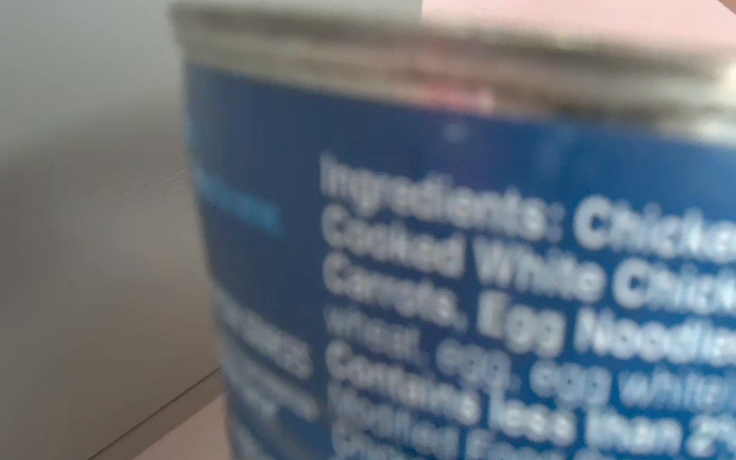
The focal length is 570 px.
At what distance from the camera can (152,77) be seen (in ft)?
0.500

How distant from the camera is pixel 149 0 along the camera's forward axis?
13.8 centimetres

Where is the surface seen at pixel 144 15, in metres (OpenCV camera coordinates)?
(-0.043, -0.042, 0.140)

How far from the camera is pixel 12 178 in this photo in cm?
15.1

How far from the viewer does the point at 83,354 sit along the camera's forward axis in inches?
8.35

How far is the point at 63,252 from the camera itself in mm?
176

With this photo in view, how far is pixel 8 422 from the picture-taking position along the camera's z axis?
21.3 centimetres

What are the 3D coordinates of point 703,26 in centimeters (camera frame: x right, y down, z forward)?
(30.0, -17.5, 46.1)

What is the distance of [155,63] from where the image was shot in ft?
0.491

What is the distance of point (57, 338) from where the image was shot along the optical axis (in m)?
0.198

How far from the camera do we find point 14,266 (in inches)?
6.66

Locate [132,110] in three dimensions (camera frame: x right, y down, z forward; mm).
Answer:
(-51, -25, 156)
